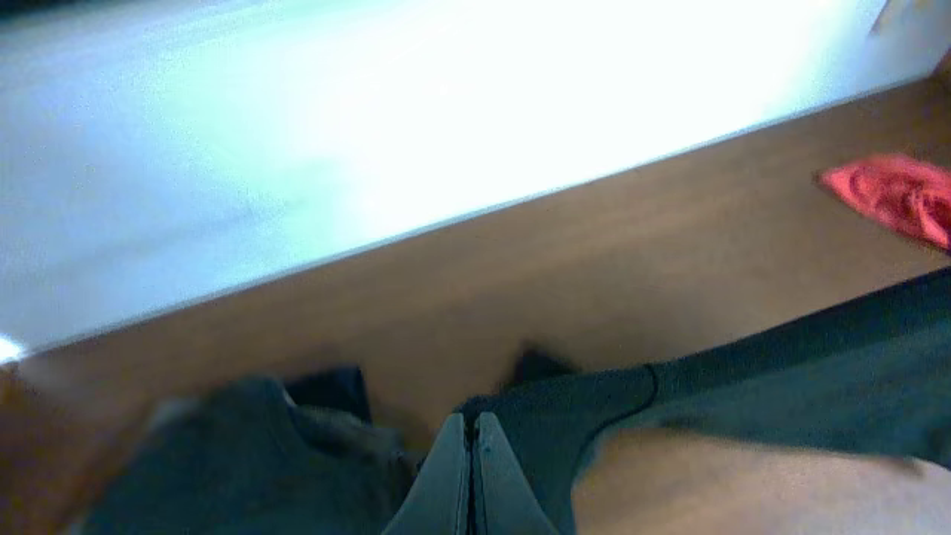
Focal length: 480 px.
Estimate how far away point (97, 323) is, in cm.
70.5
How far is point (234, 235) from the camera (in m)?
0.665
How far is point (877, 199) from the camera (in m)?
0.699
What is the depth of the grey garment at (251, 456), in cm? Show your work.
Real size ≈ 27.0 cm
Edge pixels: (137, 456), (409, 456)
Apparent size = 409 - 137 = 272 px
Depth = focal length · real size / apparent size = 480 · 27.0 / 272 = 47.6 cm
